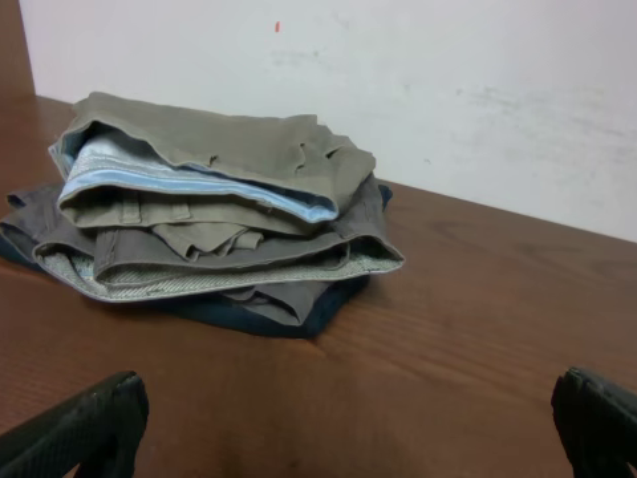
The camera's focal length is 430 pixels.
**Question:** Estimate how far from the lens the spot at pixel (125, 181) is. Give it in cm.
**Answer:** Approx. 26 centimetres.

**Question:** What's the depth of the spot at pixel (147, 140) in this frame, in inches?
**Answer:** Approx. 11 inches.

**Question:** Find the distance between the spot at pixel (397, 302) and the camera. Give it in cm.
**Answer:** Approx. 39 centimetres.

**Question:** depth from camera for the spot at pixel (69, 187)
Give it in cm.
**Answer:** Approx. 26 centimetres.

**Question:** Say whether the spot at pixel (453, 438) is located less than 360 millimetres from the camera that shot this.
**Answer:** Yes.

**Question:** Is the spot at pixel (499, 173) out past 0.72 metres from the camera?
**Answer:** No.

